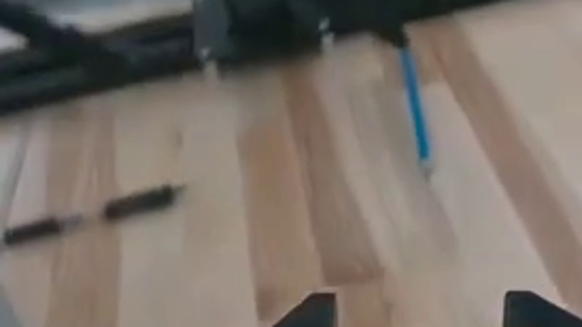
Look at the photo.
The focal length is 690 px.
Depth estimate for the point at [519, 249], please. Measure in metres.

Estimated at 0.412 metres.

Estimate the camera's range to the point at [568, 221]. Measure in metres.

Roughly 0.422 metres from the viewpoint.

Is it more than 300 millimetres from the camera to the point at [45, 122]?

Yes.

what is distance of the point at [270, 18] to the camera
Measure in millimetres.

The depth is 632 millimetres.

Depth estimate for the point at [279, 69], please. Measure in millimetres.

The point at [279, 69] sits about 622 millimetres away.

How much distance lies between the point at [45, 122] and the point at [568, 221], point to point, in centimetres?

About 44.4 centimetres, straight-line.

